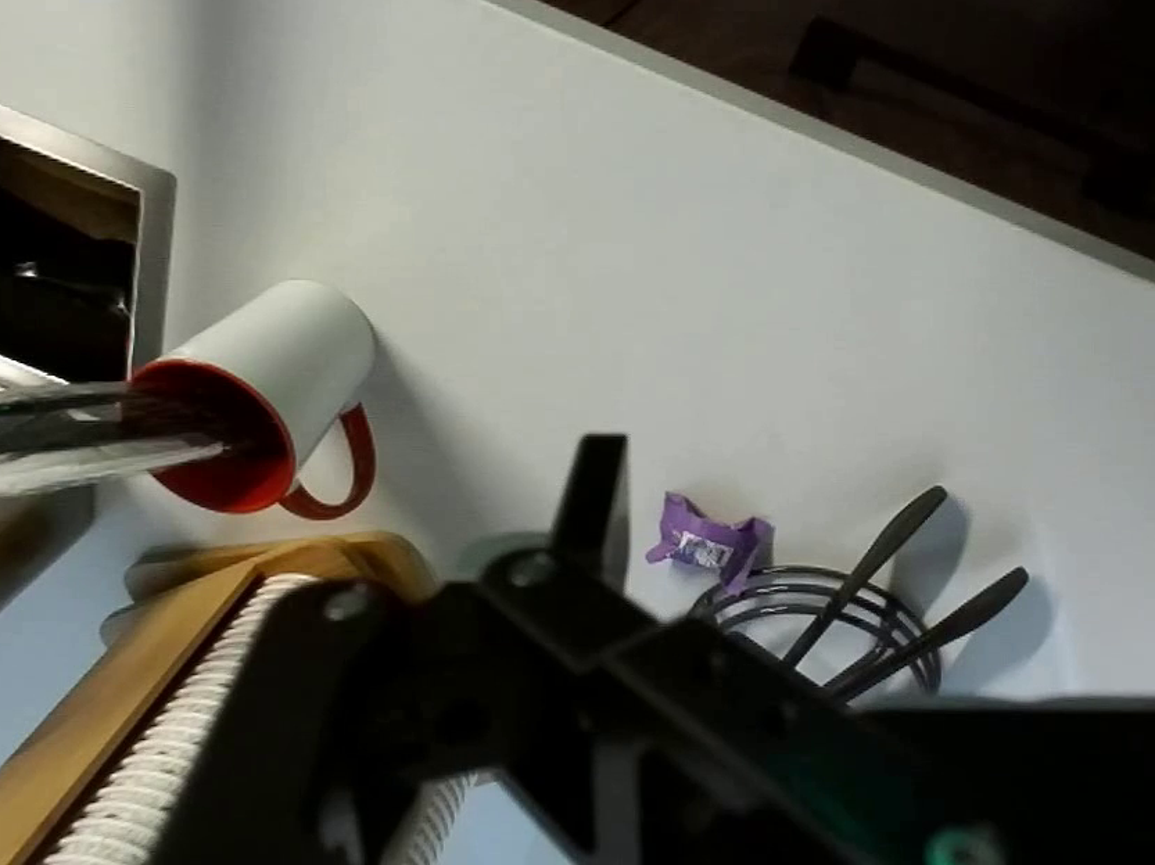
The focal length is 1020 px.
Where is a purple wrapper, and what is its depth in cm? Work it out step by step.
Position in the image: (709, 544)
Endpoints: (659, 528), (755, 559)
Size in the image = √((755 - 659)² + (559 - 528)²) = 101 px
Real size ≈ 6.0 cm
Distance = focal length · real size / size in the image = 1020 · 6.0 / 101 = 60.6 cm
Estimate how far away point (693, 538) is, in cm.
58.8
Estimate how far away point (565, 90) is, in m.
0.494
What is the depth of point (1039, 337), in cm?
51.6
